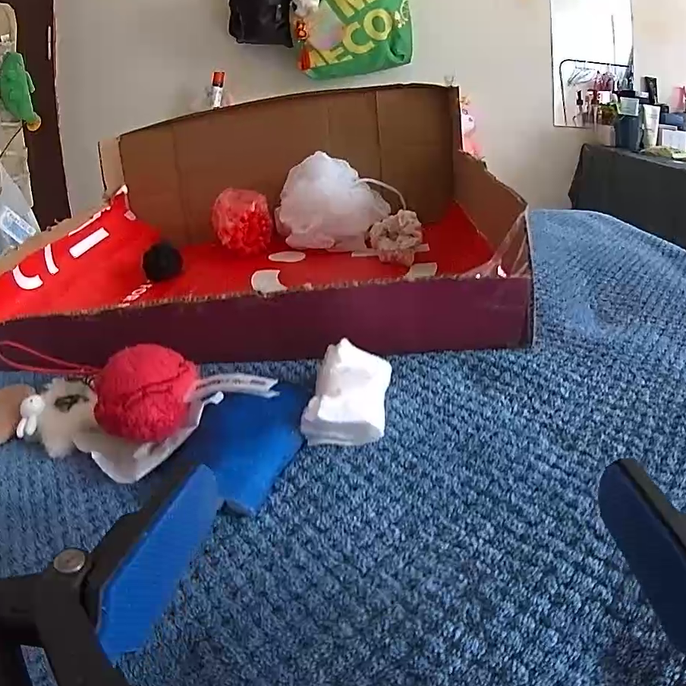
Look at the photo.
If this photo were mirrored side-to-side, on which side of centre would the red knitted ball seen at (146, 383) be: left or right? Right
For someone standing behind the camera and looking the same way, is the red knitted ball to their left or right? Left
